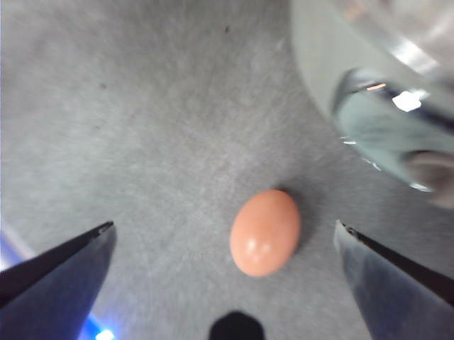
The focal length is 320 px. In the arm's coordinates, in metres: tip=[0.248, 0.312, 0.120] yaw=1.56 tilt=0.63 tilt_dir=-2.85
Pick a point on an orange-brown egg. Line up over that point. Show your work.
Orange-brown egg: at (266, 233)
Spot straight below the gripper: (256, 235)
Error right in the image ≈ 0.006 m
Error up in the image ≈ 0.001 m
Image right, in the arm's axes = (cos(yaw), sin(yaw)) = (cos(1.56), sin(1.56)) = (0.011, 1.000)
Image up, in the arm's axes = (-sin(yaw), cos(yaw)) = (-1.000, 0.011)
Move = error right × image right + error up × image up = 0.006 × (0.011, 1.000) + 0.001 × (-1.000, 0.011) = (-0.001, 0.006) m
Goal = tip + move = (0.248, 0.312) + (-0.001, 0.006) = (0.247, 0.318) m
Length of the move = √((-0.001)² + 0.006²) = 0.006 m
Lined up to begin with (within 0.02 m)? 0.006 < 0.02, so yes
